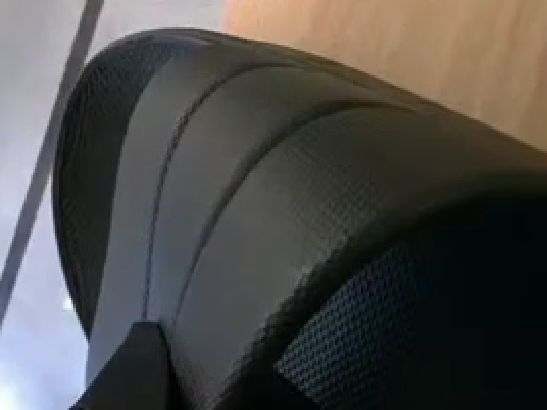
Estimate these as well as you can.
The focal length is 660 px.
So how far away from us is the point at [270, 190] in this picture? Report lengths in m.

0.09

I need to know: is the point at [15, 364] nearer the camera than the point at [276, 329] is? True or false?

False.

Next: depth of the point at [196, 7] minus depth of the point at [378, 17]. Report lengths in m.

1.49

Depth estimate for the point at [196, 11], please. Report lengths in m.

1.65

Depth estimate for the point at [3, 198], please. Report lengths in m.

2.01

